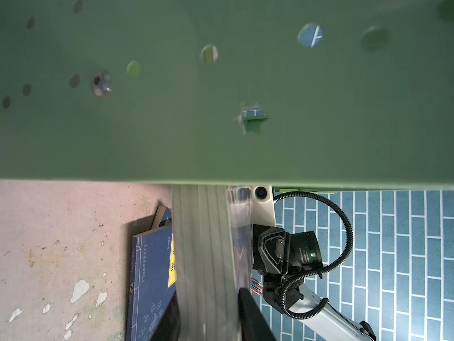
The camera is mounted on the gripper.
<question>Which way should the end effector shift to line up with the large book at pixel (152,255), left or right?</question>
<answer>left</answer>
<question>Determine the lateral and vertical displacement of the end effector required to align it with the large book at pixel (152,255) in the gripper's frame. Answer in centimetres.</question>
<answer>left 8.3cm, down 12.4cm</answer>
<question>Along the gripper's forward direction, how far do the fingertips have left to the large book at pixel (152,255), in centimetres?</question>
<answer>about 15.1cm</answer>
